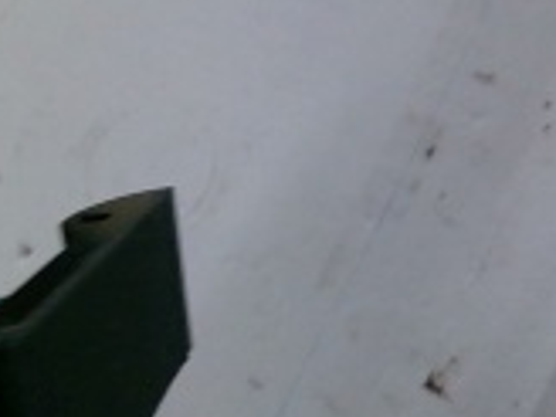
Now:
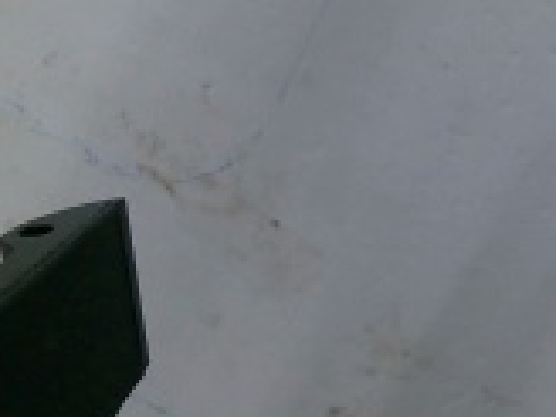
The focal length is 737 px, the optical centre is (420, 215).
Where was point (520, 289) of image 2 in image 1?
out of view
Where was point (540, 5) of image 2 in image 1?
out of view
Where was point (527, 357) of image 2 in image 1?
out of view
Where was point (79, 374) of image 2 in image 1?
on the gripper
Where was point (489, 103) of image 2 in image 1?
out of view
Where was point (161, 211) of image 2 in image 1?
out of view
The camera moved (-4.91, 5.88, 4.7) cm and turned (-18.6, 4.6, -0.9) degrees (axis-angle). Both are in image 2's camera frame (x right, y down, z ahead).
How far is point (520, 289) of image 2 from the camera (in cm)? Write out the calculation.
Match in image 1: out of view, so can't triangulate
Depth by eye ≈ 18.9 cm
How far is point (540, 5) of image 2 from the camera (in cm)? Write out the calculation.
Match in image 1: out of view, so can't triangulate
Depth by eye ≈ 18.6 cm
